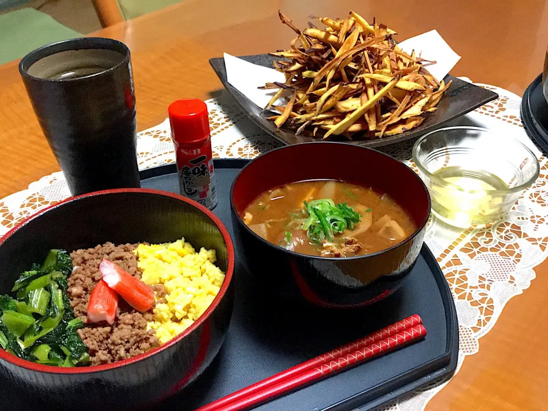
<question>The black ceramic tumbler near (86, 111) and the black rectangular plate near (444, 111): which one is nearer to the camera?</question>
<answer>black ceramic tumbler</answer>
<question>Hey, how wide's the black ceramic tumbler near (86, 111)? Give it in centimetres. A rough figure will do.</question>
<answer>6</answer>
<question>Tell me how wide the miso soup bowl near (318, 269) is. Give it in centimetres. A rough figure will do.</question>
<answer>11</answer>
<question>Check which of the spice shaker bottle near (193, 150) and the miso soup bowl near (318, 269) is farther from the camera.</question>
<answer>spice shaker bottle</answer>
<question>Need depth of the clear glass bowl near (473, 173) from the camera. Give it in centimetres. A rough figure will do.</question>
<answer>53</answer>
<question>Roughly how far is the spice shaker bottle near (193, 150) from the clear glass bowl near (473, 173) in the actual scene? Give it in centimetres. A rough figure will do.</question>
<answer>22</answer>
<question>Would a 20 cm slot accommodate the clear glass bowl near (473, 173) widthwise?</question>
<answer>Yes</answer>
